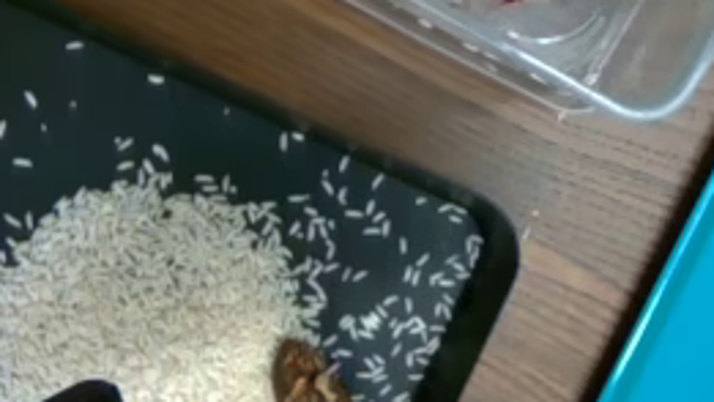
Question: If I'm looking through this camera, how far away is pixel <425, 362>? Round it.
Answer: 38 cm

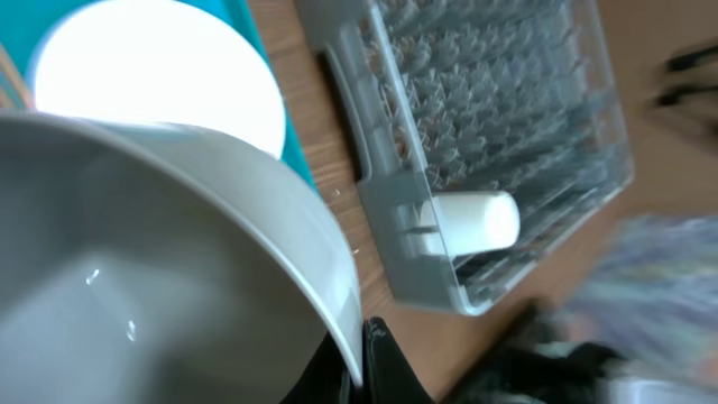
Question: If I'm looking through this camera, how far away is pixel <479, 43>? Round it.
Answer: 55 cm

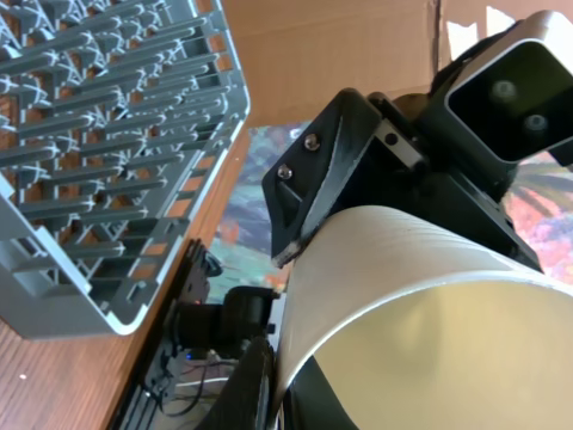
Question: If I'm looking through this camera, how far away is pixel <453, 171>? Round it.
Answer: 18 cm

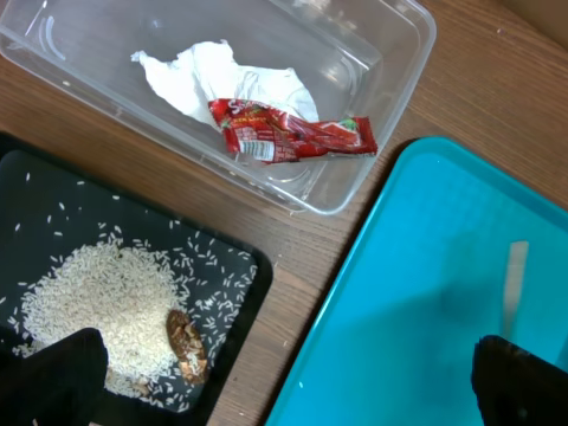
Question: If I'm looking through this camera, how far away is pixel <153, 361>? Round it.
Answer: 36 cm

